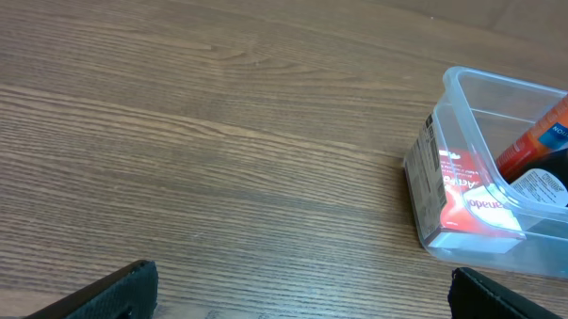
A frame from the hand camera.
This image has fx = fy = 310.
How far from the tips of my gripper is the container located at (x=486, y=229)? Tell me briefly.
Measured from the fingertips, the container located at (x=486, y=229) is 0.167 meters away.
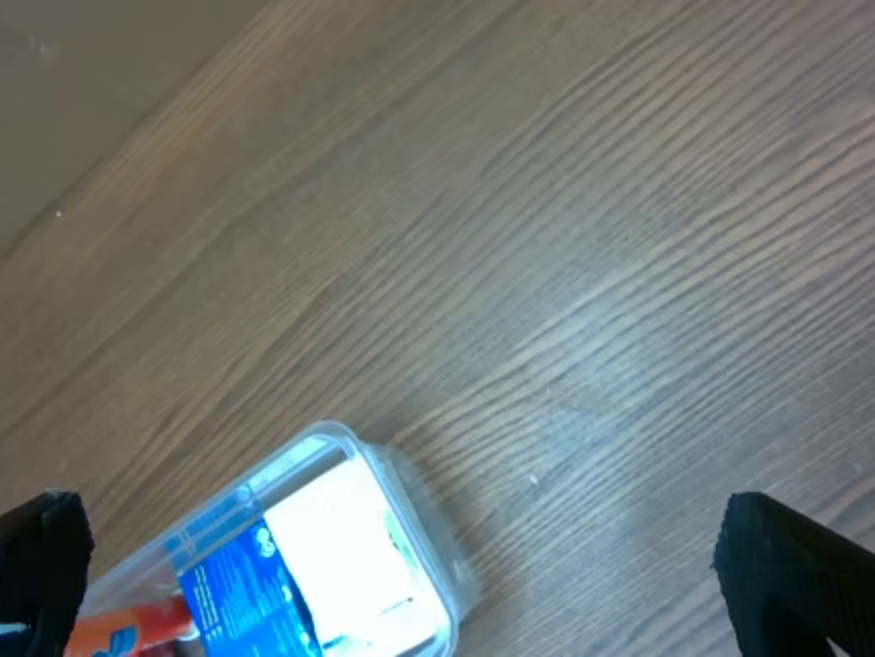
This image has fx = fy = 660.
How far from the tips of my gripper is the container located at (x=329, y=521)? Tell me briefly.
Measured from the fingertips, the container located at (x=329, y=521) is 0.324 meters away.
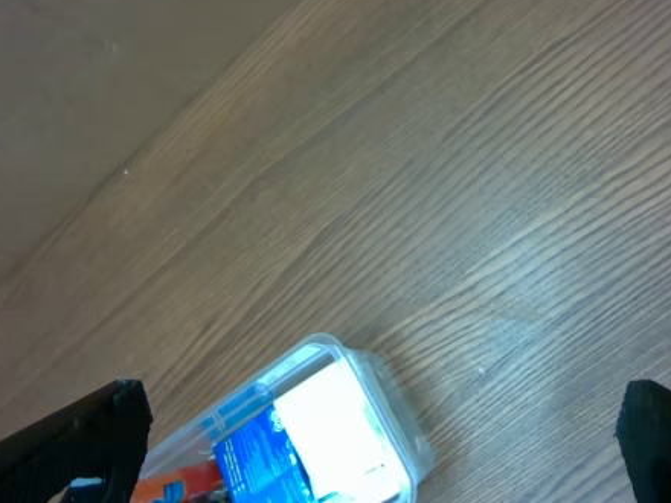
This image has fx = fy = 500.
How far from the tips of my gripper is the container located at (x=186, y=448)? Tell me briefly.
Measured from the fingertips, the container located at (x=186, y=448) is 0.407 meters away.
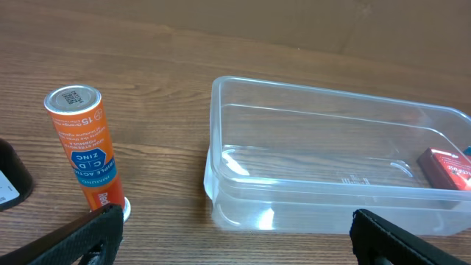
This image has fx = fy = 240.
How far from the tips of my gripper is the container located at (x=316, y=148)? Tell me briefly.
Measured from the fingertips, the container located at (x=316, y=148) is 0.254 meters away.
